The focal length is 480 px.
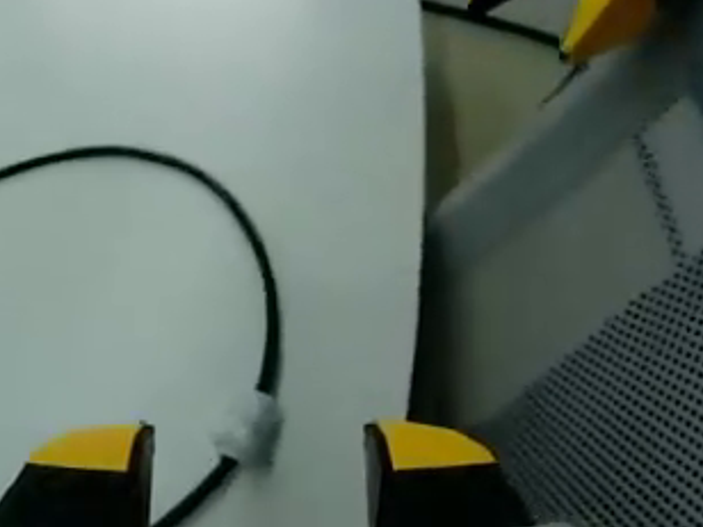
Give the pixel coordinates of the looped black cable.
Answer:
(108, 151)

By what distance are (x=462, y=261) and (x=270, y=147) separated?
145 mm

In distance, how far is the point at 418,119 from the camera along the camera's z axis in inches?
14.17

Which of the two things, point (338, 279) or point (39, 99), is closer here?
point (338, 279)

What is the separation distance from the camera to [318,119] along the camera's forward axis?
0.34m

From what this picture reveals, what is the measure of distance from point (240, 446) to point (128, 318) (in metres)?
0.09

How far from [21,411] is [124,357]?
2.33 inches

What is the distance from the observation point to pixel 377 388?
229 millimetres

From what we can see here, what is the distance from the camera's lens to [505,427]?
209 mm

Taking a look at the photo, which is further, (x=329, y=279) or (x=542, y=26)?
(x=542, y=26)

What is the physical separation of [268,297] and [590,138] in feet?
0.58

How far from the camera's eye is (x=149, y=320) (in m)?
0.22

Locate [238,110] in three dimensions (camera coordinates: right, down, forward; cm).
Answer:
(-8.0, -11.1, 32.9)

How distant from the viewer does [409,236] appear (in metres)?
0.29

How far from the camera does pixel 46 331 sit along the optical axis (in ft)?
0.68

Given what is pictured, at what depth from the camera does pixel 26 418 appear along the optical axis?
0.18m

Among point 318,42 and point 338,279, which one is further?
point 318,42

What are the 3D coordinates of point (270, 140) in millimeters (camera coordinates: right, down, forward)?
(-54, -84, 316)

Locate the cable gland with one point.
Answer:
(249, 432)
